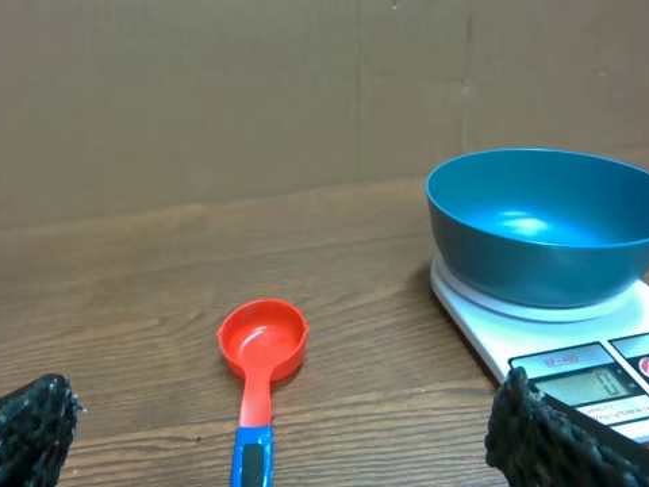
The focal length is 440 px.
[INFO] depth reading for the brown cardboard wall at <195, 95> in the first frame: 0.54 meters
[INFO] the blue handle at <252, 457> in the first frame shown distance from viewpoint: 0.25 meters
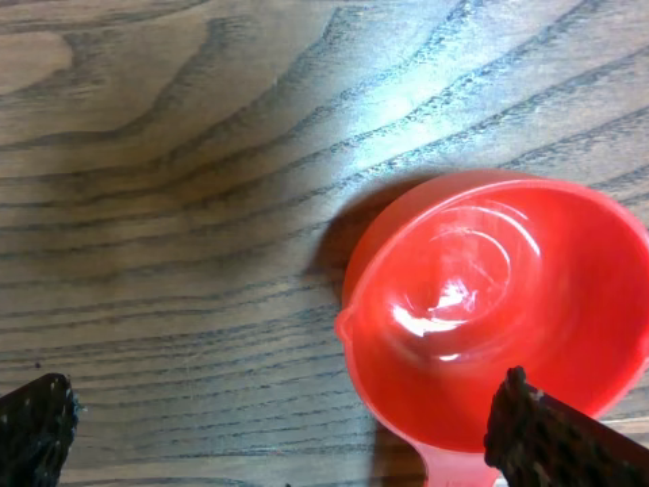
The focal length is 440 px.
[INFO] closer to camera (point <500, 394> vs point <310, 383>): point <500, 394>
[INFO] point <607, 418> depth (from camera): 0.14 meters
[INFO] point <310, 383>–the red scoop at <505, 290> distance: 0.06 meters
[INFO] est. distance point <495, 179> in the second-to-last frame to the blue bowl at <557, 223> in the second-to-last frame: 0.07 meters
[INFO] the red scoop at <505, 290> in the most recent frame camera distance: 0.12 meters
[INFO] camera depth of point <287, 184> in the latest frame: 0.11 meters
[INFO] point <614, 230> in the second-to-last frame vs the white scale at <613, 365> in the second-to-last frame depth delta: 0.07 meters
